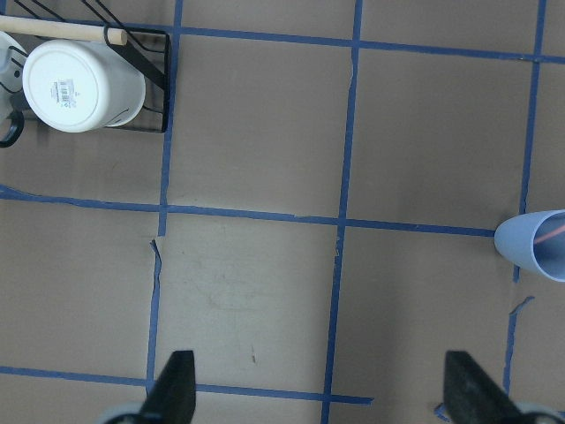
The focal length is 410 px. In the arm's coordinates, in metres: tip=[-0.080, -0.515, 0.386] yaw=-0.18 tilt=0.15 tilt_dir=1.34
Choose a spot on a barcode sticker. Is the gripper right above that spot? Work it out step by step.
Barcode sticker: pixel (64, 87)
Where the gripper would land: (294, 265)
Error right in the image ≈ -0.223 m
Error up in the image ≈ 0.191 m
Image right, in the arm's axes = (cos(yaw), sin(yaw)) = (cos(-0.18), sin(-0.18)) = (0.984, -0.179)
Image up, in the arm's axes = (-sin(yaw), cos(yaw)) = (0.179, 0.984)
Move = error right × image right + error up × image up = -0.223 × (0.984, -0.179) + 0.191 × (0.179, 0.984) = (-0.185, 0.228) m
New position = tip + move = (-0.080, -0.515) + (-0.185, 0.228) = (-0.265, -0.287) m
Distance to move = √((-0.185)² + 0.228²) = 0.294 m
Lined up (within 0.02 m)? 0.294 ≥ 0.02, so no
